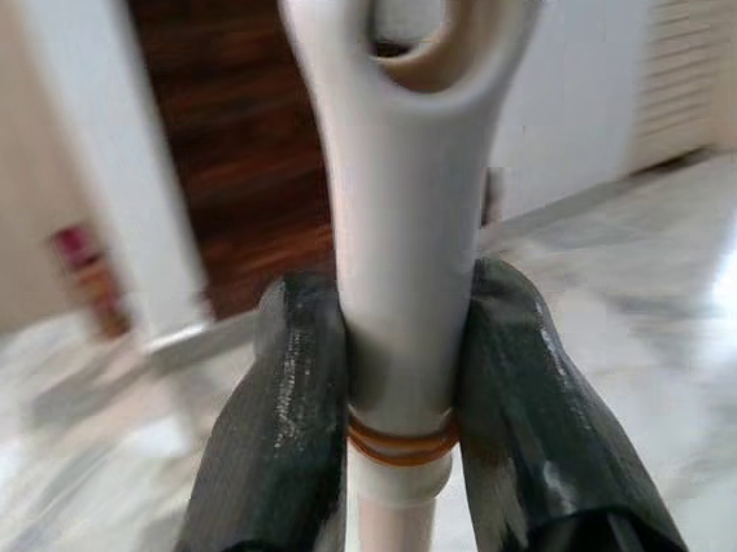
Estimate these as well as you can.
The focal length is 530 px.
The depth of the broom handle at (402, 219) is 6.8 centimetres.
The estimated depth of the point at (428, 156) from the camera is 6.3 centimetres.
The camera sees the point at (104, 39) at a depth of 94.3 centimetres.
